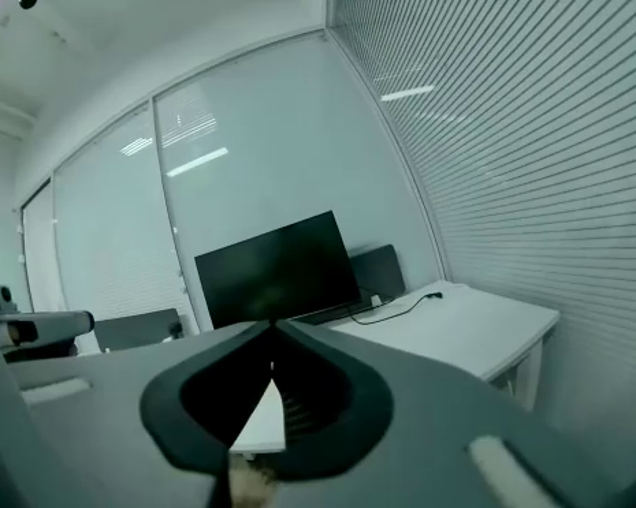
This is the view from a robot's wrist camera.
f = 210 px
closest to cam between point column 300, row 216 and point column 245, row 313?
point column 245, row 313

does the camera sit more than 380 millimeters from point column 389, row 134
yes

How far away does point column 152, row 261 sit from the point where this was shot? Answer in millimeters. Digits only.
882

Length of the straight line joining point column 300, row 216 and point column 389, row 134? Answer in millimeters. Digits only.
582

